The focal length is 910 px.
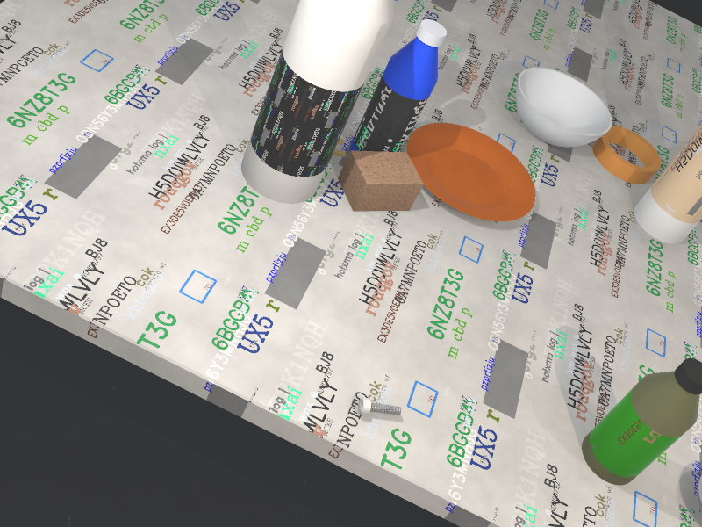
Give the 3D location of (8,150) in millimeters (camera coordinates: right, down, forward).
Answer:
(-336, -110, 892)

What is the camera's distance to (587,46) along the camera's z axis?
59.12 inches

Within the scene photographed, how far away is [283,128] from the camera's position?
0.916m

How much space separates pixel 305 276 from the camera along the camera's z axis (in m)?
0.919

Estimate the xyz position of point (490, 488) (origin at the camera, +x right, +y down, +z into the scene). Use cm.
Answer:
(12.6, 20.3, 82.1)

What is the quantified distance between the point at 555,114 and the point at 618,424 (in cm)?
58.5

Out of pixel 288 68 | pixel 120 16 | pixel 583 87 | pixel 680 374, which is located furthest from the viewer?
pixel 583 87

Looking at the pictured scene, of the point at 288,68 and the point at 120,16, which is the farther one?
the point at 120,16

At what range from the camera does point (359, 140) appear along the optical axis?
106.2cm

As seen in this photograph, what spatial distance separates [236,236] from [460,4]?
70.7cm

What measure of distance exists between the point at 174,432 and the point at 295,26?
2.708 ft

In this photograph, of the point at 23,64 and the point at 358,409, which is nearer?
the point at 358,409

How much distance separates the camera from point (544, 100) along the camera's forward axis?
1.301 metres

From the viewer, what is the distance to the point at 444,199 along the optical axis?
3.476ft

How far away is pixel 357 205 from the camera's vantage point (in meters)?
1.006

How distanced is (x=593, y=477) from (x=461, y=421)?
14.1 cm

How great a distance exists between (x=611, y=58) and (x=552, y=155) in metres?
0.363

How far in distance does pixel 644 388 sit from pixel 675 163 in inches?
16.85

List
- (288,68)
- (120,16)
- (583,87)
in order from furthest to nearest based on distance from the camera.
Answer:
(583,87) → (120,16) → (288,68)

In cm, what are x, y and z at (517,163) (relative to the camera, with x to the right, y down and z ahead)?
(21.3, -12.8, 116.6)

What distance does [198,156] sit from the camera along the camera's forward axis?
983 mm

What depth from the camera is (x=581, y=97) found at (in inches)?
51.02
